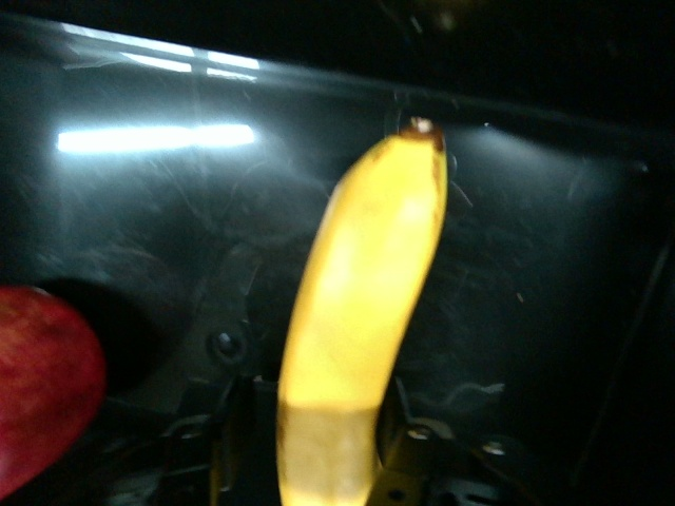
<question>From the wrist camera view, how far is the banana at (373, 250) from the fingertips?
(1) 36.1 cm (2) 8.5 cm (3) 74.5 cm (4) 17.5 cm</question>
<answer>(2) 8.5 cm</answer>
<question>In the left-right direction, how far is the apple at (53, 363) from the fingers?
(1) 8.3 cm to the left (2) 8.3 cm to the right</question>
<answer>(1) 8.3 cm to the left</answer>
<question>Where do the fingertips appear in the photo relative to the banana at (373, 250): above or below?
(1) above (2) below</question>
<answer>(2) below</answer>
